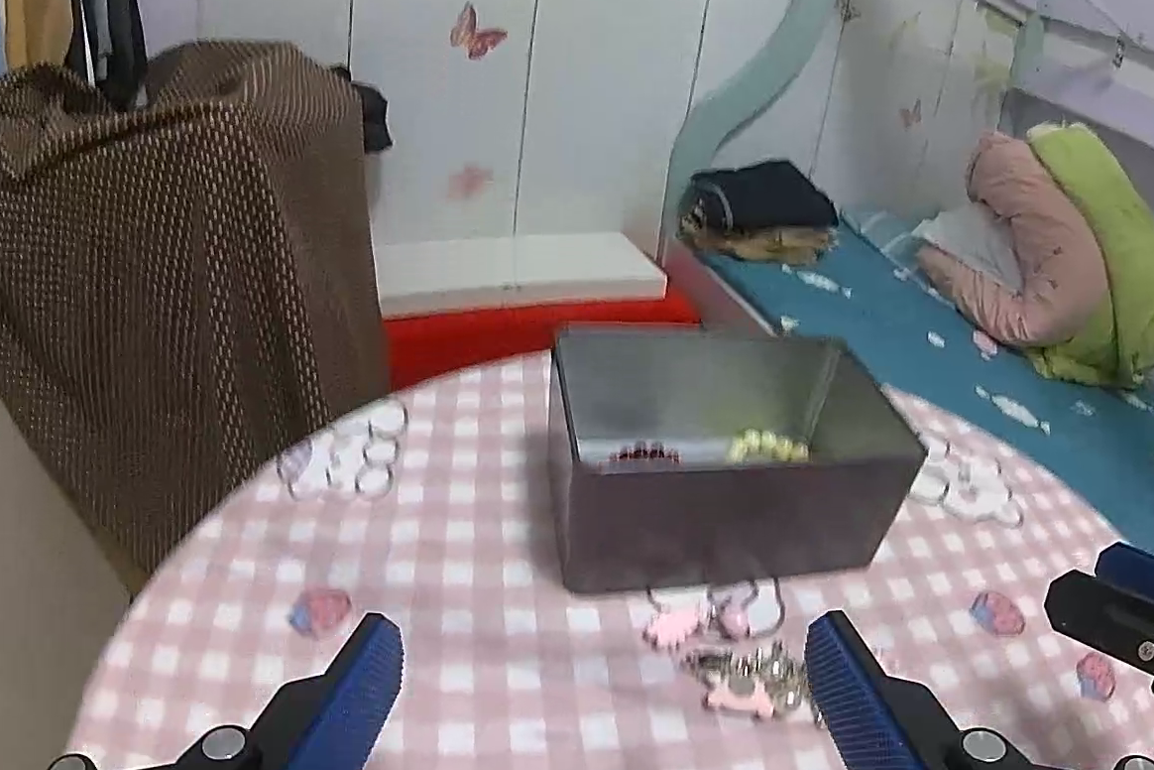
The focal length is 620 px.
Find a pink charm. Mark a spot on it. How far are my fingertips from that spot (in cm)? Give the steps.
Where the fingertips would meet: pixel (609, 620), depth ≈ 13.1 cm
Pink charm: pixel (668, 629), depth ≈ 22.8 cm
Forward = object depth − fingertip depth = 22.8 − 13.1 = 9.7 cm
Right of the fingertips ≈ 2.3 cm
Down from the fingertips ≈ 3.0 cm
Distance = √(forward² + right² + down²) = √(9.7² + 2.3² + 3.0²) = 10.4 cm
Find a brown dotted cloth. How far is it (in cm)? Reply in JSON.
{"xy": [162, 276], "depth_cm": 52.0}
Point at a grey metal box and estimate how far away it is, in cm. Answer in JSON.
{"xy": [702, 517], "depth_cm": 22.2}
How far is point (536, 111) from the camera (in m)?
1.244
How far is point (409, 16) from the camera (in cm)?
100.7
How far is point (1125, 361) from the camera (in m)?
1.037
